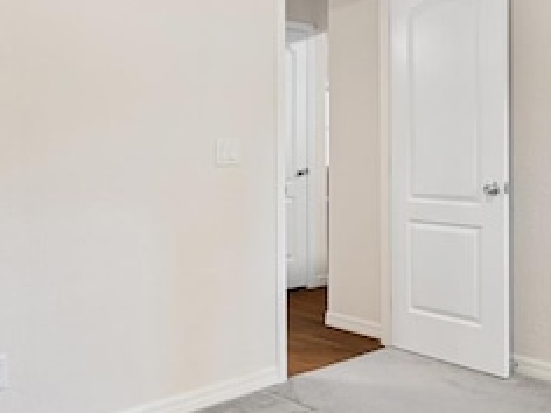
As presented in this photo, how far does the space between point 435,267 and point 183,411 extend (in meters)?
1.44

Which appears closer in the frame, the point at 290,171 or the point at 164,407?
the point at 164,407

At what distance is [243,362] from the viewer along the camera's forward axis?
3316 mm

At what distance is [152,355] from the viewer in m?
3.04

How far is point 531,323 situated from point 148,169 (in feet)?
6.49

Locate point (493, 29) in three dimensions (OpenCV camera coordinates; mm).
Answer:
(1071, -868, 3249)

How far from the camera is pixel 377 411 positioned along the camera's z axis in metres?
3.02

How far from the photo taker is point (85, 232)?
2.83 m

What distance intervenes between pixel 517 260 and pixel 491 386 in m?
0.63

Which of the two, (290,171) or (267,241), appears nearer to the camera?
(267,241)

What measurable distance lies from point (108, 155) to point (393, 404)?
160 cm

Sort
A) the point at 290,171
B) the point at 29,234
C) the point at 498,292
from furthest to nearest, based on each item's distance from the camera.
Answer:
the point at 290,171
the point at 498,292
the point at 29,234

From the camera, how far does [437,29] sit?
352cm

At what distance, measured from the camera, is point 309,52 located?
584 centimetres

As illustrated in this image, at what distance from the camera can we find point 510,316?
3432 millimetres

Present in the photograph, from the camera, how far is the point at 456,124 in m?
3.46

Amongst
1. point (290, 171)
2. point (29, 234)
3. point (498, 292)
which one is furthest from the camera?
point (290, 171)

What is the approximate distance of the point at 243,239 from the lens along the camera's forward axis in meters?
3.28

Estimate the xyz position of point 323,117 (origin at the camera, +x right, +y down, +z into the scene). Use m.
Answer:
(0.41, -0.73, 5.64)

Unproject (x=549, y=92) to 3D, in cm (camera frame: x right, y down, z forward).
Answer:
(133, -55, 320)

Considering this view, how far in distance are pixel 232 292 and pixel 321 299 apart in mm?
2271

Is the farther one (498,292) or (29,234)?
(498,292)

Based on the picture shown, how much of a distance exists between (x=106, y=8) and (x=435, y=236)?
6.37 feet
